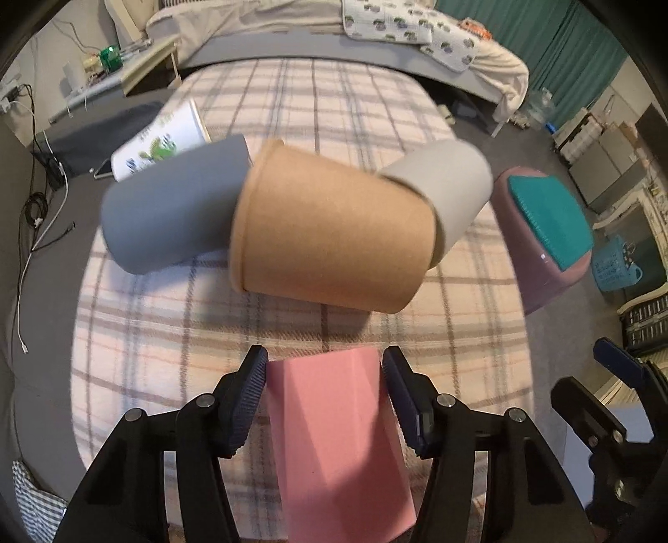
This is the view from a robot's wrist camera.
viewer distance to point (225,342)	15.2 cm.
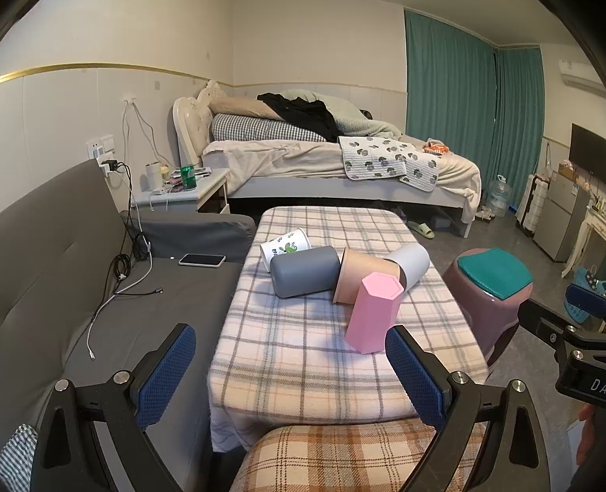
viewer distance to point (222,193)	138.9 cm.
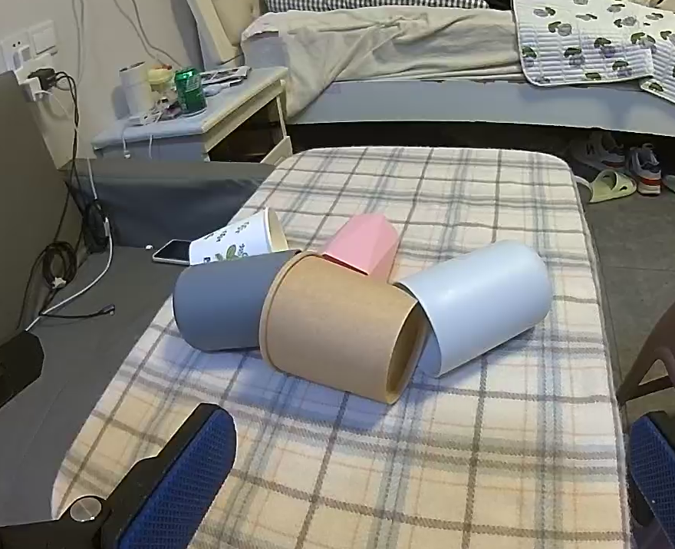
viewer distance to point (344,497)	26.2 cm.
